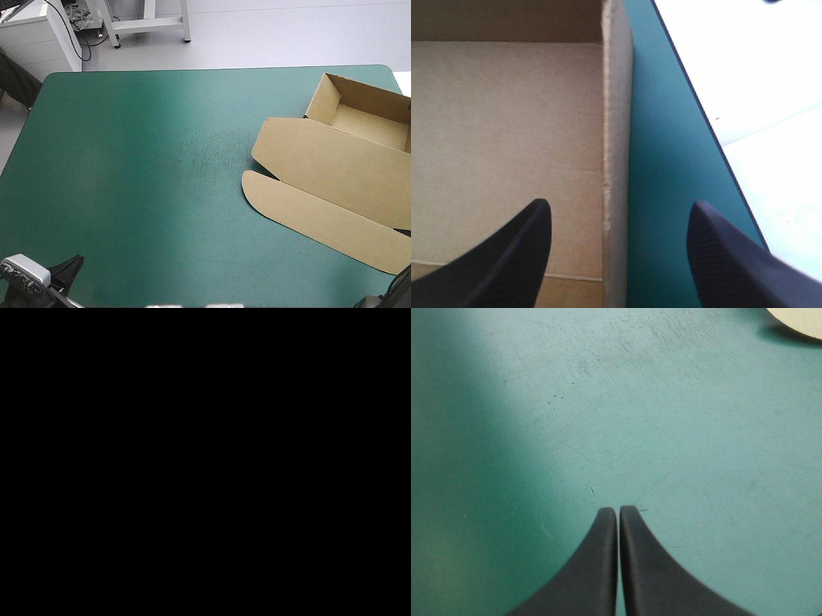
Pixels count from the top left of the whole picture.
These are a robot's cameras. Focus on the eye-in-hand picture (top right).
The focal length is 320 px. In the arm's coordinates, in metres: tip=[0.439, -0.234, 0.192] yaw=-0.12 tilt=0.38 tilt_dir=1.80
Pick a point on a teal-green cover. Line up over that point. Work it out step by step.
Teal-green cover: pixel (668, 161)
Going straight down, the gripper lands at: (636, 182)
Gap right in the image ≈ 0.022 m
Gap up in the image ≈ 0.016 m
Image right, in the arm's axes = (cos(yaw), sin(yaw)) = (cos(-0.12), sin(-0.12)) = (0.993, -0.120)
Image up, in the arm's axes = (-sin(yaw), cos(yaw)) = (0.120, 0.993)
Move = gap right × image right + gap up × image up = 0.022 × (0.993, -0.120) + 0.016 × (0.120, 0.993) = (0.024, 0.013) m
Target = tip + move = (0.439, -0.234) + (0.024, 0.013) = (0.463, -0.221) m
Length of the move = √(0.024² + 0.013²) = 0.027 m
Already lined up (within 0.02 m)? 0.027 ≥ 0.02, so no
